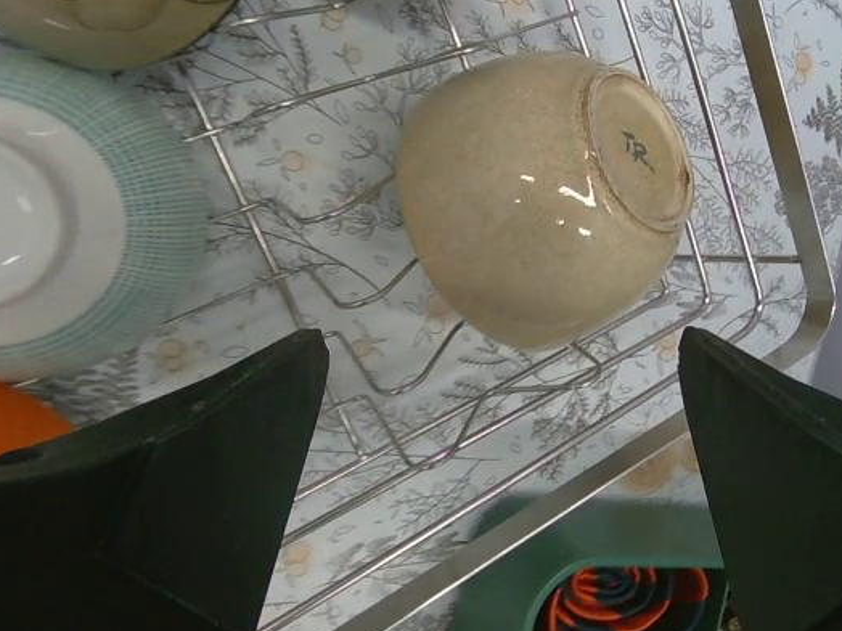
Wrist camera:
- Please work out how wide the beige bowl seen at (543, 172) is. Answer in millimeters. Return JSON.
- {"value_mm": 103}
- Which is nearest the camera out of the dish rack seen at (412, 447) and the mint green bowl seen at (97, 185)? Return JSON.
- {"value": "mint green bowl"}
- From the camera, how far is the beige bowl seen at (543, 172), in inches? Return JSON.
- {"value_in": 7.7}
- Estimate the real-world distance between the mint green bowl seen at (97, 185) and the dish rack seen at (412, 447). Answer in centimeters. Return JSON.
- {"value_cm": 18.2}
